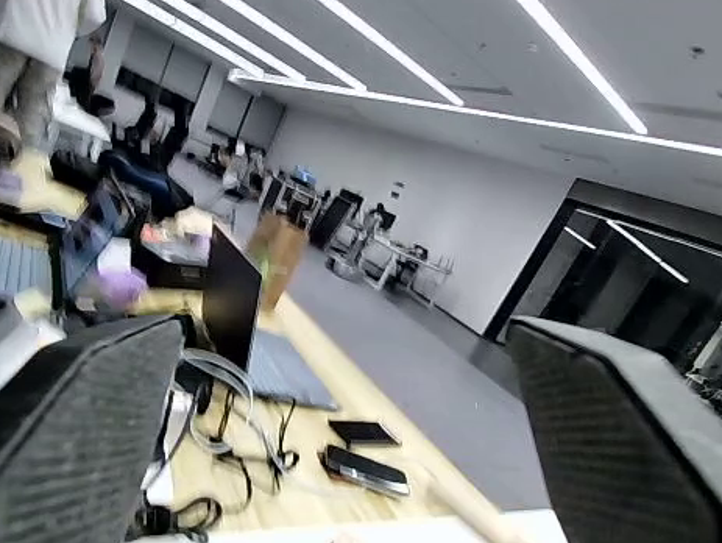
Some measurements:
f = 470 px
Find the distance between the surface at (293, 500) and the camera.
0.654 m

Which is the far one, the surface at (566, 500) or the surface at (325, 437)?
the surface at (325, 437)

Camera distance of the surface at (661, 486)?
0.054 m

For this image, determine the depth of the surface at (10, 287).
0.845 m

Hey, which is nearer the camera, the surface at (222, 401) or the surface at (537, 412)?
the surface at (537, 412)

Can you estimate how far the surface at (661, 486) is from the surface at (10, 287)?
1.039 m

